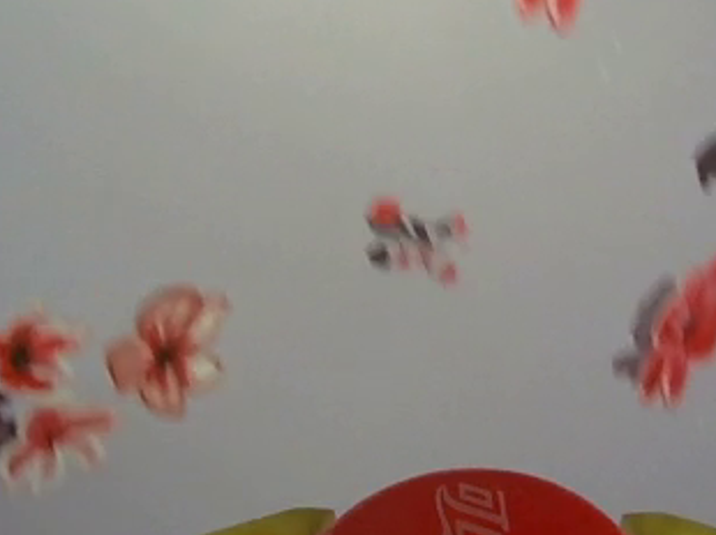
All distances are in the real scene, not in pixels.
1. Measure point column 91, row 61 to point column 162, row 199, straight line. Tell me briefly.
Close to 0.073 meters.
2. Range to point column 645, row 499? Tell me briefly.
The camera is 0.646 meters from point column 645, row 499.
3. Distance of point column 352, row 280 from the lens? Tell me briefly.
About 0.501 meters from the camera.
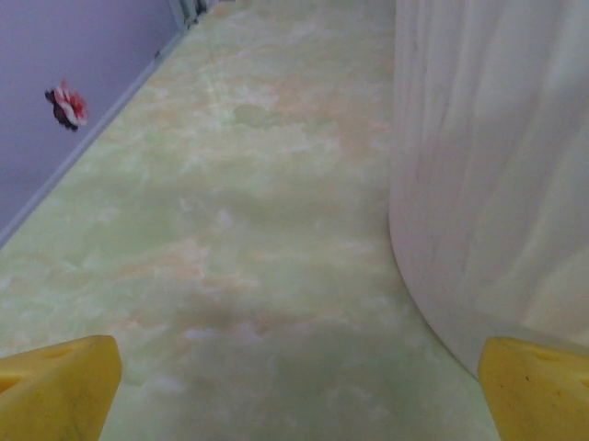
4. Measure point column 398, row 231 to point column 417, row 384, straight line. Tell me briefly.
Close to 0.066 meters.
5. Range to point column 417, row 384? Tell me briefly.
The camera is 0.147 meters from point column 417, row 384.
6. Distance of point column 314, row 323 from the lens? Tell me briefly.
About 0.168 meters from the camera.
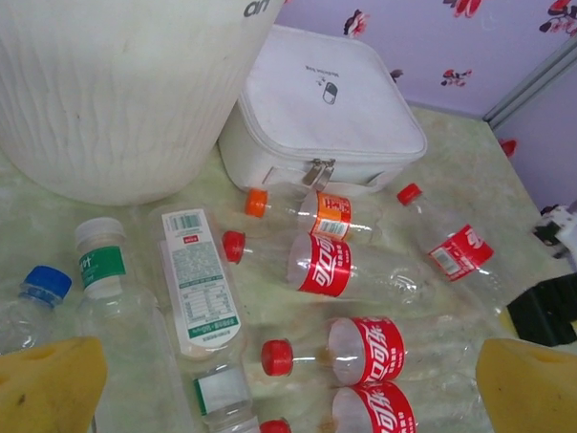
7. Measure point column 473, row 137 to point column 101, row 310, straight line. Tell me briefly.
Close to 0.731 meters.
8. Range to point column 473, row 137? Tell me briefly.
The camera is 0.752 meters from point column 473, row 137.
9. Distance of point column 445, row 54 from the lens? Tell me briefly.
About 0.673 meters from the camera.
